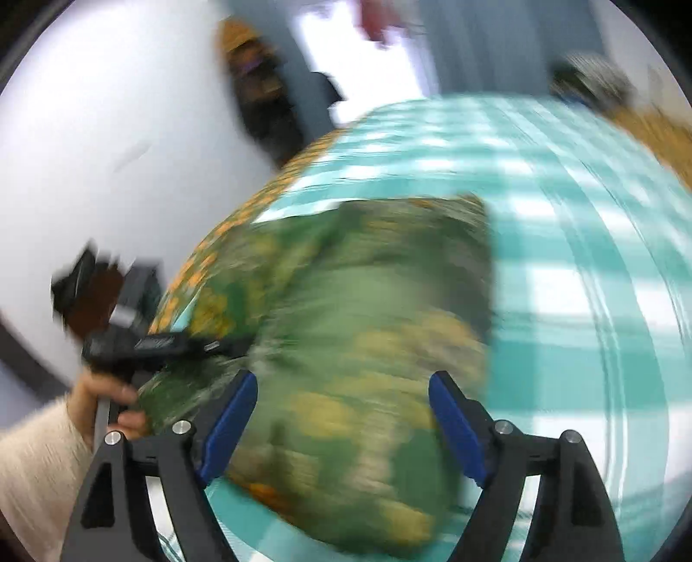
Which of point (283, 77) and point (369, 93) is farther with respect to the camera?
point (369, 93)

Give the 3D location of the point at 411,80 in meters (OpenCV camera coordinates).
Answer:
(0.677, -2.127, 1.902)

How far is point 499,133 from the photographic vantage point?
538mm

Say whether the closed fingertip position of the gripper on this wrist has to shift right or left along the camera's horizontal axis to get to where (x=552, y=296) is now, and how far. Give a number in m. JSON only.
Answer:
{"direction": "right", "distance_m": 0.212}

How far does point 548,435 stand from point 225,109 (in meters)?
2.53

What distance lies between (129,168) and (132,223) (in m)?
0.37

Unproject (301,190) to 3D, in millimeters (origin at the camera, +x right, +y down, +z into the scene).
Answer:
(-95, -254, 592)

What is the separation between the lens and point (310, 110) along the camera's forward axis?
1958 millimetres

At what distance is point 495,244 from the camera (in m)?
0.28

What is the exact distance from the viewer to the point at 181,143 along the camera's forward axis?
1.43m

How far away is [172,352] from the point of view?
172mm

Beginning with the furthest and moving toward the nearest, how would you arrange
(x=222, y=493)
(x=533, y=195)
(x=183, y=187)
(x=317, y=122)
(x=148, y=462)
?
(x=317, y=122) > (x=183, y=187) > (x=533, y=195) > (x=222, y=493) > (x=148, y=462)

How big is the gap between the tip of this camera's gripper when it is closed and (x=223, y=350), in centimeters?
14.7

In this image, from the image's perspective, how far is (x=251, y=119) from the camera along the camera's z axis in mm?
1752

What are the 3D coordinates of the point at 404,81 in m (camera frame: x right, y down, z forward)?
(0.619, -2.166, 1.965)

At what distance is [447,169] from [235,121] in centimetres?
212.7

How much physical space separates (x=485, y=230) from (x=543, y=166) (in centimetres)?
32.3

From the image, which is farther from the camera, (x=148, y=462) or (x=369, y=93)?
(x=369, y=93)

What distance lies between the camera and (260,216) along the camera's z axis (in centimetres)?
56.7

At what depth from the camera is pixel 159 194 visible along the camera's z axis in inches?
54.37

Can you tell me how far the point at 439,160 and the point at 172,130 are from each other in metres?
1.87

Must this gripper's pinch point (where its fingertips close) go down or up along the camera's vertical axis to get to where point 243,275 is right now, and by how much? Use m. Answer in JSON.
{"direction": "up", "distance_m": 0.061}

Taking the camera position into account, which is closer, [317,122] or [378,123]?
[378,123]

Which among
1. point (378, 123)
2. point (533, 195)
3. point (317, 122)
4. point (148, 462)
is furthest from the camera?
point (317, 122)

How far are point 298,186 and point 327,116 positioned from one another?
1.96 metres

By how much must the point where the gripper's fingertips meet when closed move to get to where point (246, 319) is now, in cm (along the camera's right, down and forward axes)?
(-9.6, -1.6, 12.7)

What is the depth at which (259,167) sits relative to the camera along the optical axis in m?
2.09
